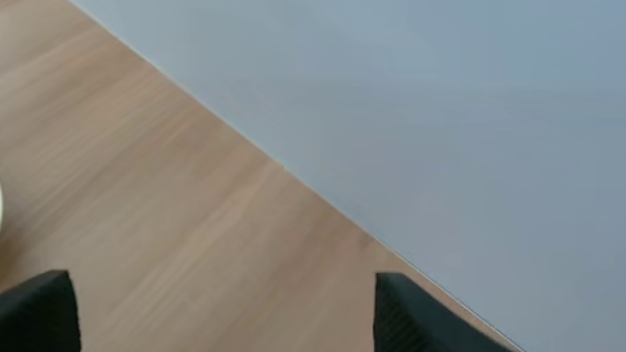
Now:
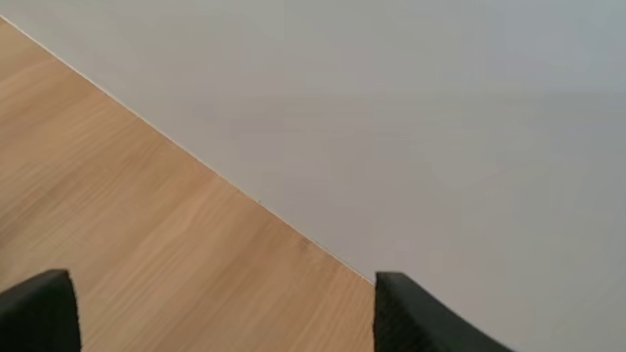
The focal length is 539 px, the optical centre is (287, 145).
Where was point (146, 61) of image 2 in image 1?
[196, 35]
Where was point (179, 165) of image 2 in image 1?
[231, 148]
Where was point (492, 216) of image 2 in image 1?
[595, 236]
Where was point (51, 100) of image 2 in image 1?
[96, 74]
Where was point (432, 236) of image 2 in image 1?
[517, 248]
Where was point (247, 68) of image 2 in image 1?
[309, 49]
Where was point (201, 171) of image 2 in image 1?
[255, 155]
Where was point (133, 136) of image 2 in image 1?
[182, 115]
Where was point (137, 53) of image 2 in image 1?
[187, 25]
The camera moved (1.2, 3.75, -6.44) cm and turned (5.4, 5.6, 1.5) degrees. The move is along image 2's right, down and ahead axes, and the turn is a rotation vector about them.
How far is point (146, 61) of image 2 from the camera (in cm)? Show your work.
Same point in image 1: (196, 35)
Lens distortion: small
Corrected for the turn = (196, 35) rotated by (-5.4, -5.6, -1.5) degrees = (140, 88)
Parallax in y = 88 - 61 = 27 px
Pixels from centre = 88 - 145 = -57 px
Depth = (focal length * move down - pixels from centre * move ahead) / parallax = (539 * 3.75 - (-57) * (-6.44)) / 27 = (2021.25 - 367.08) / 27 = 1654.17 / 27 = 61.3 cm
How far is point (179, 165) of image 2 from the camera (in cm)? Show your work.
Same point in image 1: (231, 148)
Lens distortion: small
Corrected for the turn = (231, 148) rotated by (-5.4, -5.6, -1.5) degrees = (177, 202)
Parallax in y = 202 - 165 = 37 px
Pixels from centre = 202 - 145 = 57 px
Depth = (focal length * move down - pixels from centre * move ahead) / parallax = (539 * 3.75 - 57 * (-6.44)) / 37 = (2021.25 - (-367.08)) / 37 = 2388.33 / 37 = 64.5 cm
